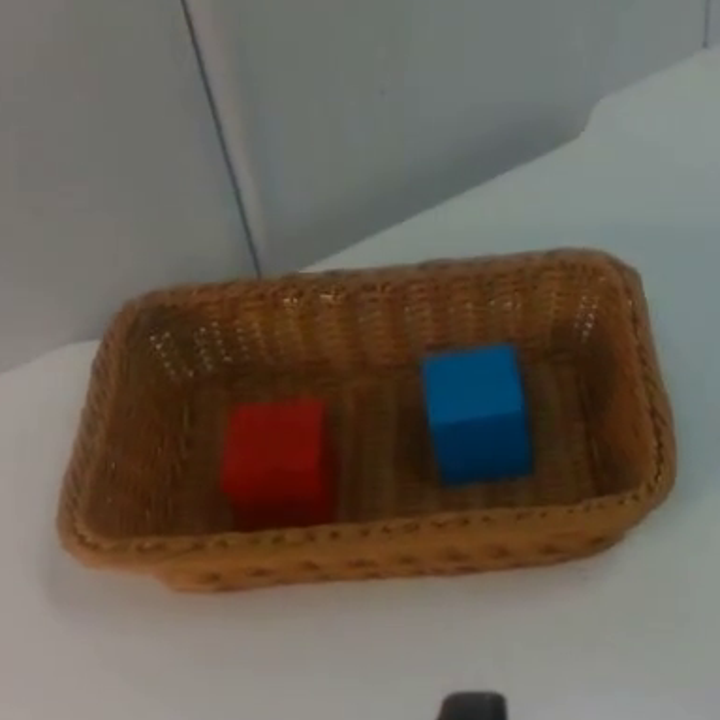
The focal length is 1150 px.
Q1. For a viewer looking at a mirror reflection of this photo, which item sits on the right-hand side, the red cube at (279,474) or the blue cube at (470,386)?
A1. the red cube

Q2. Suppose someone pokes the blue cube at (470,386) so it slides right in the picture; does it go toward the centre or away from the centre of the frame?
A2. away from the centre

